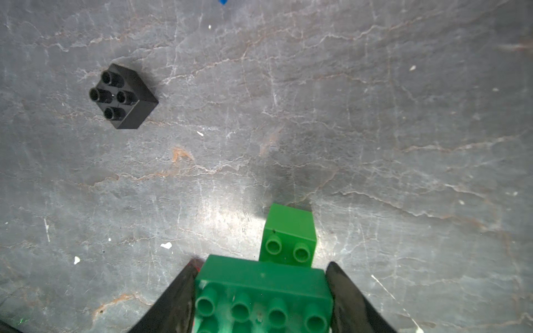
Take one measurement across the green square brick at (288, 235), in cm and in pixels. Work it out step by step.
True size ≈ 3.1 cm
Edge pixels: (263, 231), (316, 240)
Size in the image = √((316 − 263)² + (240 − 231)²) = 54 px
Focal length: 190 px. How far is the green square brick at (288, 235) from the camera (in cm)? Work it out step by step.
Depth = focal length × true size ÷ size in the image = 190 × 3.1 ÷ 54 = 10.9 cm
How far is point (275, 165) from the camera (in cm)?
14.3
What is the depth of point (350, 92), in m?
0.125
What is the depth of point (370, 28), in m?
0.116
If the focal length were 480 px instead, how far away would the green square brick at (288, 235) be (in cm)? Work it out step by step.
Depth = focal length × true size ÷ size in the image = 480 × 3.1 ÷ 54 = 27.6 cm
